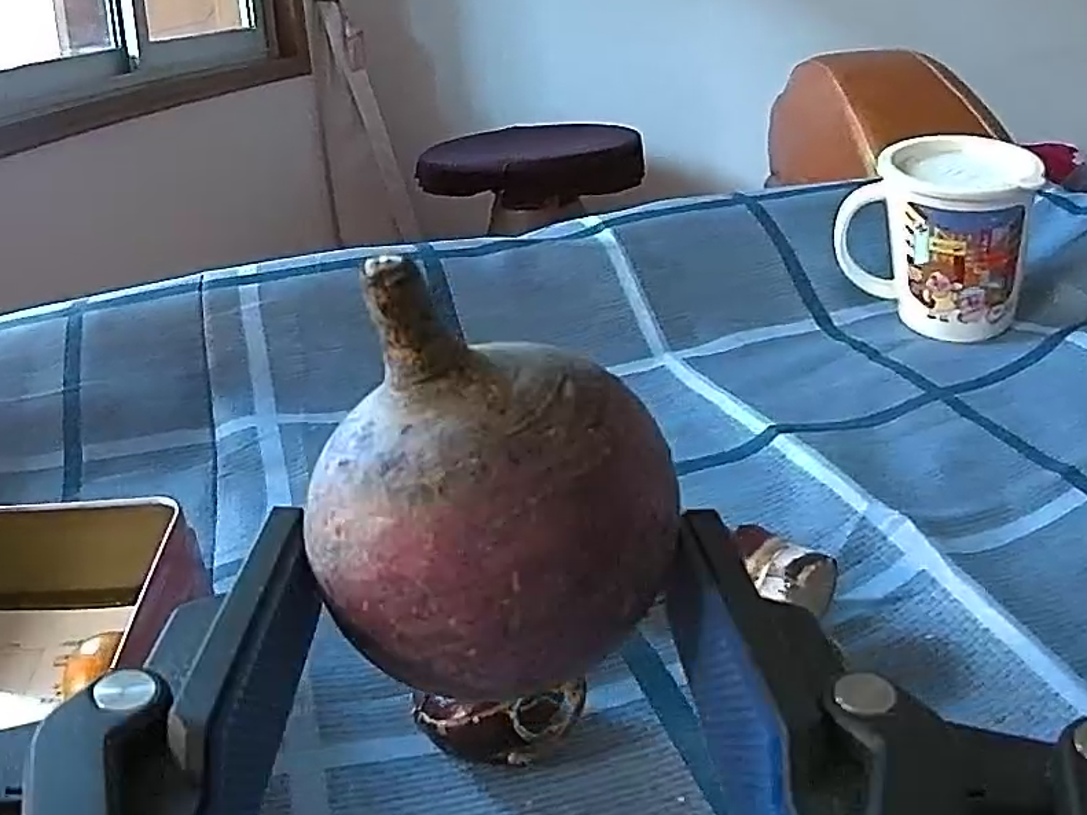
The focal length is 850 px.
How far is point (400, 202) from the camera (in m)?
2.58
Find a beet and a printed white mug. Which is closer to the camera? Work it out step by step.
Beet: pixel (489, 518), depth ≈ 9.1 cm
Printed white mug: pixel (955, 197), depth ≈ 38.4 cm
Comparison: 9.1 < 38.4
Answer: beet
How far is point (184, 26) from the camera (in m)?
2.08
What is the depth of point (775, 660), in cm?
8.1
